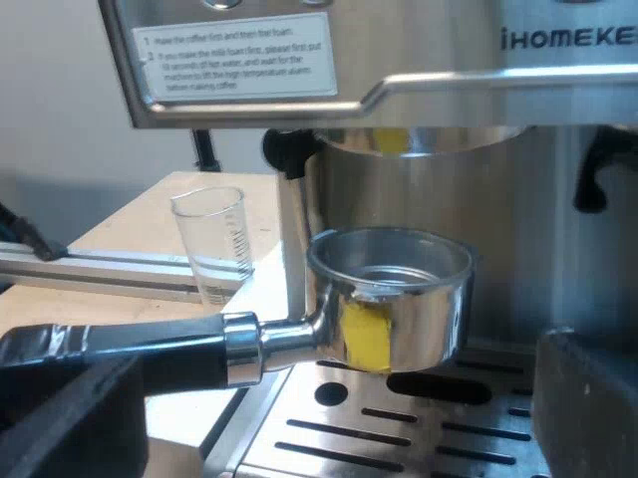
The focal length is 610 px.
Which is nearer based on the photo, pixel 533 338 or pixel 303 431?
pixel 303 431

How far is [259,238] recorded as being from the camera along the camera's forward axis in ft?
2.03

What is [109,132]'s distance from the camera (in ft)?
4.57

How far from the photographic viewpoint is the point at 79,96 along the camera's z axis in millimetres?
1370

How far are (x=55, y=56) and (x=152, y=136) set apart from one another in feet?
0.88

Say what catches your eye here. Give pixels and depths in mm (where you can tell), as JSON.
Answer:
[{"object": "drip tray", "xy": [419, 438], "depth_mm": 303}, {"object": "espresso machine", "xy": [329, 60], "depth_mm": 192}, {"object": "aluminium rail", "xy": [100, 271], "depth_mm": 564}, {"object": "metal holder", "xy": [391, 299], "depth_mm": 192}, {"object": "steam wand", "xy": [314, 194], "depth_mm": 344}, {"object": "measuring glass", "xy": [211, 244]}]

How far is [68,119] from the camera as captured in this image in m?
1.41

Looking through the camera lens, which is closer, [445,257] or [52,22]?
[445,257]

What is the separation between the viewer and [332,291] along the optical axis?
0.20 m

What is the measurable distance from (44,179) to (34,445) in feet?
5.31

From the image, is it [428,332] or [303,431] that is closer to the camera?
[428,332]

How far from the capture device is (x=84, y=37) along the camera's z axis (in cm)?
129.1

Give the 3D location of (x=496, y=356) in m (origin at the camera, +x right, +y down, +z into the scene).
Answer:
(0.096, 0.061, 0.349)

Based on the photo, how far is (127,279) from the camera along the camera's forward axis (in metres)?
0.56

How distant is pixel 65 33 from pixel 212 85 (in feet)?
4.18

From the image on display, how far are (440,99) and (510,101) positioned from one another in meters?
0.02

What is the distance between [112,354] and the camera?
0.645ft

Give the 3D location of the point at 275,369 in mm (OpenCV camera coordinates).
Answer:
(-18, 42, 212)
